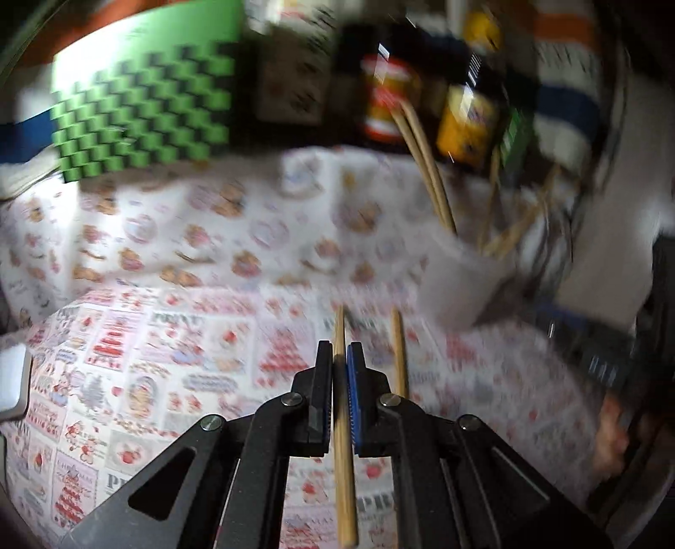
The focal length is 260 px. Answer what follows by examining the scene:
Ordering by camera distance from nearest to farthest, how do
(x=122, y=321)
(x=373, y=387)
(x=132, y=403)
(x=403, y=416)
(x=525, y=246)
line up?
(x=403, y=416) < (x=373, y=387) < (x=132, y=403) < (x=122, y=321) < (x=525, y=246)

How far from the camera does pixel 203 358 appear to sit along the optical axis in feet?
0.637

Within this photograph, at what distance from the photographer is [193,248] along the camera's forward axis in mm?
230

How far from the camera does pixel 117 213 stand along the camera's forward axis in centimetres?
17.8

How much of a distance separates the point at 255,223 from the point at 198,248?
0.213ft

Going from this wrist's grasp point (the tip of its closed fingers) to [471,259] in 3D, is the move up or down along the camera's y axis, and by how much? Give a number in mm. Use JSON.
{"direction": "up", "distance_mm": 55}

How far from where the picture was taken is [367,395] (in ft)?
0.272

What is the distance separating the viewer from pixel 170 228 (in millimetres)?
208

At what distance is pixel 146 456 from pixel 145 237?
19.8 centimetres

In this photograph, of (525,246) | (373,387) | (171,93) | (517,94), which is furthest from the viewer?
(525,246)

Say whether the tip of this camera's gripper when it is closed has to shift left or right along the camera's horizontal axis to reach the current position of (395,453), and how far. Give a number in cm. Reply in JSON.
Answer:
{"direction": "right", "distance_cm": 1.8}

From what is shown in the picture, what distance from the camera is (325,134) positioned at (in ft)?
0.767

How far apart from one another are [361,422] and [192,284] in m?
0.253

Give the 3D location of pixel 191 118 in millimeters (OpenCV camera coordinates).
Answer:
(-104, -118, 137)

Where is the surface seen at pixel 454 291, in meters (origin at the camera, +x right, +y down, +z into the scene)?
(0.116, 0.009, 0.235)

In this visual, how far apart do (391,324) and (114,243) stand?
0.309 meters

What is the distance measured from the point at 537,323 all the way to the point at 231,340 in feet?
0.850

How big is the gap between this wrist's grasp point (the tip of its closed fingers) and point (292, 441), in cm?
6.7

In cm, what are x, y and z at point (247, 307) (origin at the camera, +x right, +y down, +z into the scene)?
(-9.0, 2.6, 25.0)

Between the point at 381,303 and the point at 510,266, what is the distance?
0.483ft

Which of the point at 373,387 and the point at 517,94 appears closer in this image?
the point at 373,387

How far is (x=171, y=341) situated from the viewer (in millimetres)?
199

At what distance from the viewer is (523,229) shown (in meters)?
0.221

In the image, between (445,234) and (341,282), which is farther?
(341,282)

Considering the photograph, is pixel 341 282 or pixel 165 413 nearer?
pixel 165 413

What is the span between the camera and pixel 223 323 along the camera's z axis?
22.9cm

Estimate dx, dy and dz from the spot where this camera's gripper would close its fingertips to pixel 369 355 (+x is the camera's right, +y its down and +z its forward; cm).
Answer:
(3.1, 3.2, 9.7)
